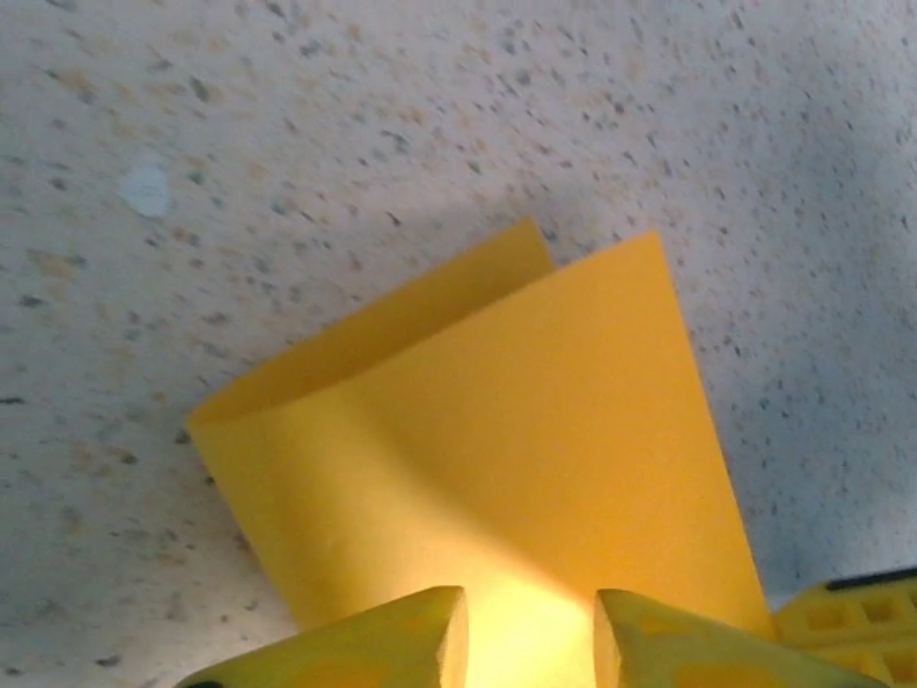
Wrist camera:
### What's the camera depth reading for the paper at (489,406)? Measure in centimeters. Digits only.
12

